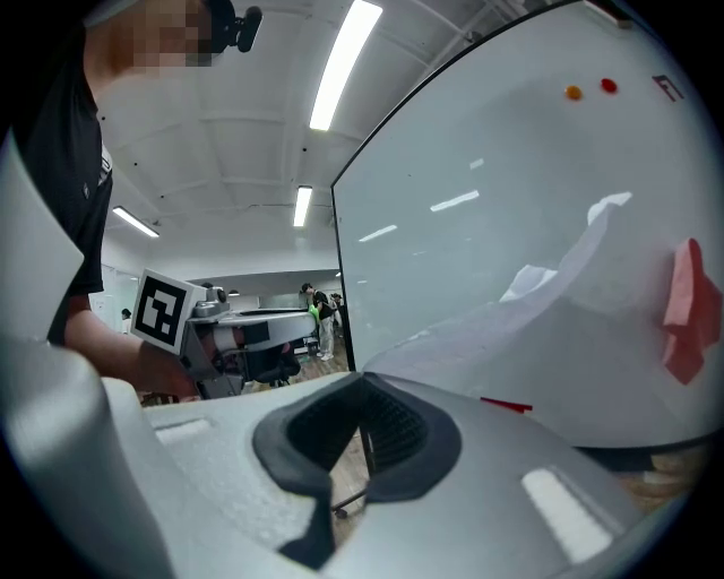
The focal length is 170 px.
Judge whether pixel (221, 192) lies more than 19 feet away from the camera. Return a boolean. False
Find the distance between pixel (274, 260) and the camera. Give it in feet. Roughly 13.0 feet.
What distance separates pixel (264, 207) from the camera (feet)? Roughly 12.1 feet.
I need to know: is pixel (356, 363) nearer the camera than pixel (308, 226) is? Return a boolean. True
closer one? pixel (404, 258) / pixel (246, 238) Pixel (404, 258).
Now find how far pixel (264, 207) is from pixel (356, 363). Give it in feet. Roughly 14.9 feet.
